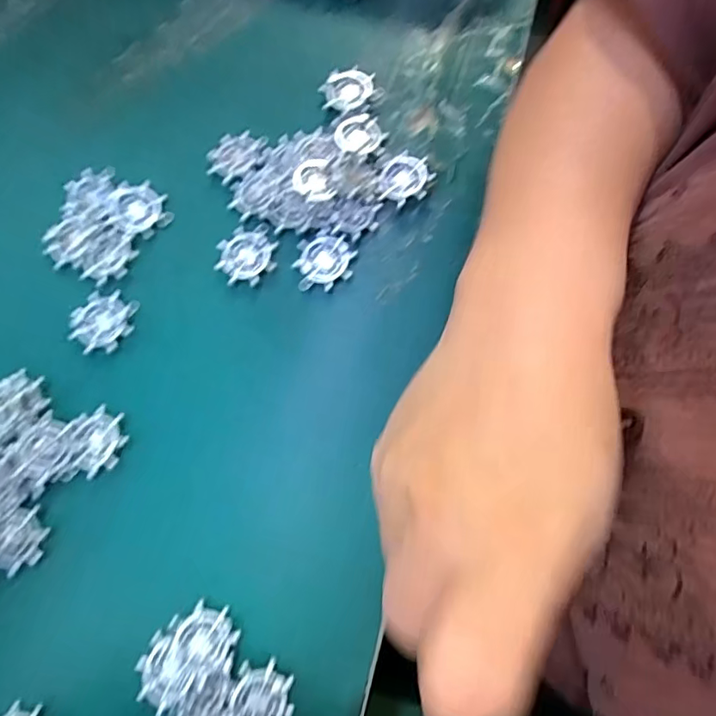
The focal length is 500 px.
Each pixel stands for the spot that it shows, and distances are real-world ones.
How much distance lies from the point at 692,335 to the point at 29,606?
31.3 cm

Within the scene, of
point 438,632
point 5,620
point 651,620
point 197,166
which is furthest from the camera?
point 197,166

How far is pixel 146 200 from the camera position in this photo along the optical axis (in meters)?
0.287

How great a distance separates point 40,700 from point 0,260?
0.227 meters

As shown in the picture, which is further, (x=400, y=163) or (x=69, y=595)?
(x=400, y=163)

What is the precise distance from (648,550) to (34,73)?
0.404 metres

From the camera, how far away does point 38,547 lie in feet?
0.825

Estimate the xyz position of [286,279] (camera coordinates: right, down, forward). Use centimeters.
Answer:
(-3.9, -4.3, 27.7)

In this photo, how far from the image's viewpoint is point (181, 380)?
26.8 centimetres

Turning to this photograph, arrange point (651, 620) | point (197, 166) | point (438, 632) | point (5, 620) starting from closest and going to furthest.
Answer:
point (438, 632)
point (651, 620)
point (5, 620)
point (197, 166)

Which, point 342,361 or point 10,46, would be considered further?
point 10,46

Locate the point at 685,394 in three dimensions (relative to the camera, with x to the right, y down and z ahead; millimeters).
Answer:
(111, 12, 170)

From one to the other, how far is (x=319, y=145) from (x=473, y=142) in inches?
3.57

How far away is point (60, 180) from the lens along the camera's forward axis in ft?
0.951

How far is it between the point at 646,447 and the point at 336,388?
0.483 ft

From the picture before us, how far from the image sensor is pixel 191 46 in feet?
1.029

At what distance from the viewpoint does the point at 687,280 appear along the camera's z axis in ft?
0.580

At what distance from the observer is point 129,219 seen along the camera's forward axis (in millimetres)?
285

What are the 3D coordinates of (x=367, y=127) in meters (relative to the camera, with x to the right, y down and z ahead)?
(0.006, -0.135, 0.295)

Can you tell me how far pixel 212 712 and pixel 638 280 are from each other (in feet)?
0.854

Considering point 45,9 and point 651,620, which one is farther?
point 45,9

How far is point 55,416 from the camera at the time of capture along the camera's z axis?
10.27 inches

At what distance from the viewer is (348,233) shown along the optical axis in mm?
279
